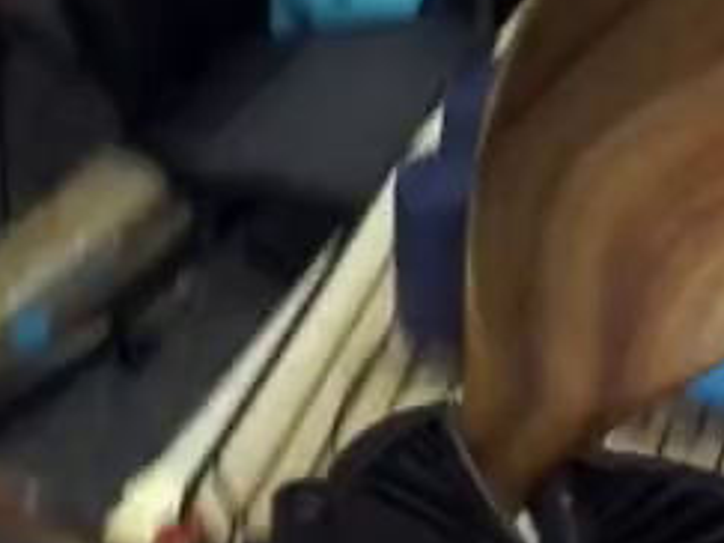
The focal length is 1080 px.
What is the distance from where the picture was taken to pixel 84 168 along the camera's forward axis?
2.233 m

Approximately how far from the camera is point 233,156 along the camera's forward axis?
1.638 m

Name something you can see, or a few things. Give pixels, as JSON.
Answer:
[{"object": "brown wooden spoon", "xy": [719, 108]}]

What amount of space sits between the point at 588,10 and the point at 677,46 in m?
0.014

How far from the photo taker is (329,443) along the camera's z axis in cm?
63.2

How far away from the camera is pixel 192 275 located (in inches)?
82.55

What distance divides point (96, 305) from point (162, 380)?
243mm

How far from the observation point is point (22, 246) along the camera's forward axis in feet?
6.794

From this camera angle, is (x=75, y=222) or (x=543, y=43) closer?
(x=543, y=43)

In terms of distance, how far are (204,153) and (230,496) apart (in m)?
1.100

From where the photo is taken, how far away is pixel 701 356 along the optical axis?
0.180m

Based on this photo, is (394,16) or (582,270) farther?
(394,16)

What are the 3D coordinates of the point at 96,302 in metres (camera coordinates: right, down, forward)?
(-0.512, 0.060, 2.053)

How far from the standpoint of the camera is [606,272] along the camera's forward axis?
0.176 meters

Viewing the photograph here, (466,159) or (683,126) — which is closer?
(683,126)

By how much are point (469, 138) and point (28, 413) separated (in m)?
1.460

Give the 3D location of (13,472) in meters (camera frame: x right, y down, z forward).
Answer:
(-0.600, 0.345, 1.801)

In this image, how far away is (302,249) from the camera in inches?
73.99
